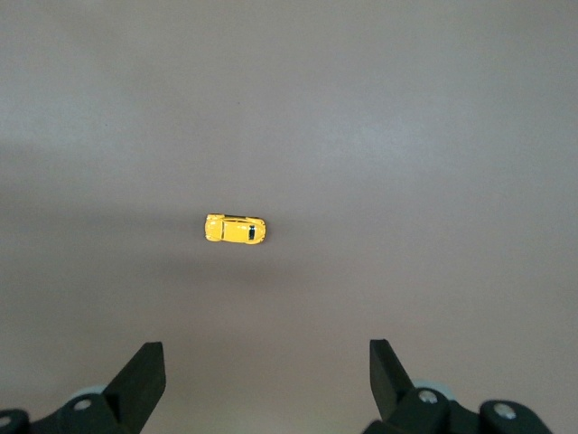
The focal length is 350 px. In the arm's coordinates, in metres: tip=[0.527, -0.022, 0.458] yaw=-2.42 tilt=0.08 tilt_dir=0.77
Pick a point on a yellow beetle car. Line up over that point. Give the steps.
Yellow beetle car: at (221, 228)
Going straight down, the gripper lands at: (304, 221)
Gap right in the image ≈ -0.138 m
Gap up in the image ≈ -0.008 m
Image right, in the arm's axes = (cos(yaw), sin(yaw)) = (cos(-2.42), sin(-2.42)) = (-0.751, -0.661)
Image up, in the arm's axes = (-sin(yaw), cos(yaw)) = (0.661, -0.751)
Move = gap right * image right + gap up * image up = -0.138 * (-0.751, -0.661) + (-0.008) * (0.661, -0.751) = (0.098, 0.097) m
Goal = tip + move = (0.527, -0.022) + (0.098, 0.097) = (0.625, 0.075) m
Distance to move = sqrt(0.098^2 + 0.097^2) = 0.138 m
Lined up before the move (within 0.02 m)? 0.138 >= 0.02, so no
